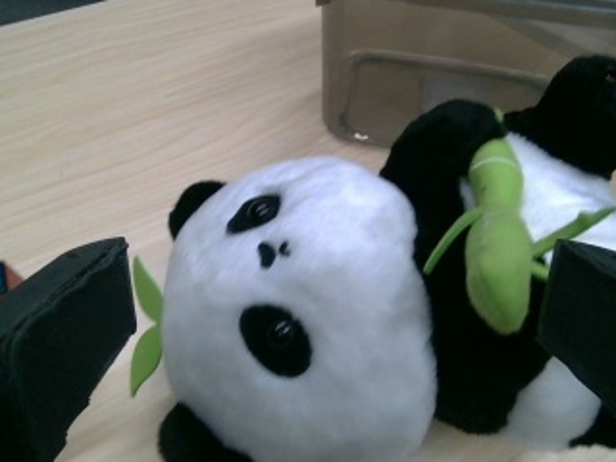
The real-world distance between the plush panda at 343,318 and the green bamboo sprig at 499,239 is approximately 5.2 cm.
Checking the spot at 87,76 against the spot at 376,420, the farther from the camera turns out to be the spot at 87,76.
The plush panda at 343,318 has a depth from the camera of 13.5 cm.
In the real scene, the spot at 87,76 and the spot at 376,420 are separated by 36.6 cm, point to point.
